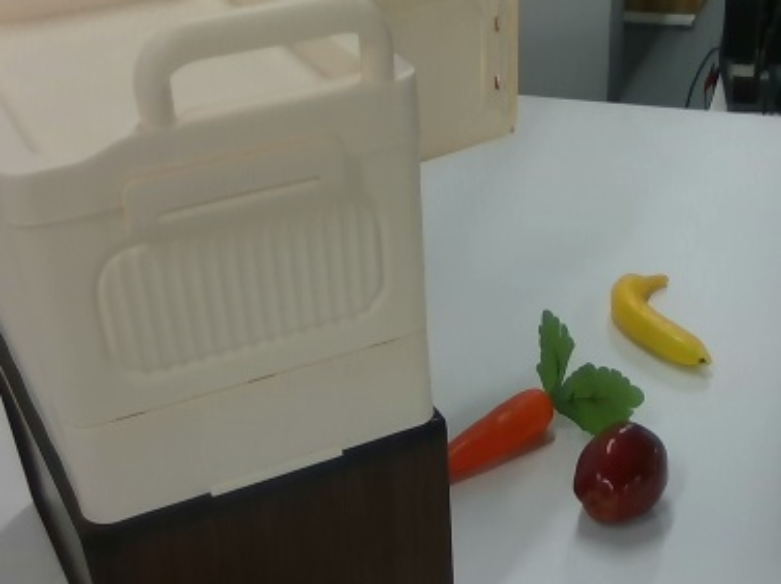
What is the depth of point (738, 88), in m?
1.063
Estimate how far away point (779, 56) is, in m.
1.134
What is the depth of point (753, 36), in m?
1.015
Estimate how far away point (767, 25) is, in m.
1.038
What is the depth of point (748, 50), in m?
1.022
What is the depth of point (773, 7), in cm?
103.7
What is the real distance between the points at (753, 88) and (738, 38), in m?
0.043
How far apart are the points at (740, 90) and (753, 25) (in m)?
0.065
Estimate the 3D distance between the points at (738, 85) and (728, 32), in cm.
5.3
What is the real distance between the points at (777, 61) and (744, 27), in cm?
13.5
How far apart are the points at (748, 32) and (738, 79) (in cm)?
5.0
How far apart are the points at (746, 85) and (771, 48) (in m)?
0.100
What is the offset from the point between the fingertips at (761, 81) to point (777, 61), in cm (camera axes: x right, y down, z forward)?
2.1, -2.6, 2.7
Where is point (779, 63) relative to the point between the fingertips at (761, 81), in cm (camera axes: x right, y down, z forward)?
2.3, -2.4, 2.7
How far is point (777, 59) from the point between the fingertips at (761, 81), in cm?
4.4
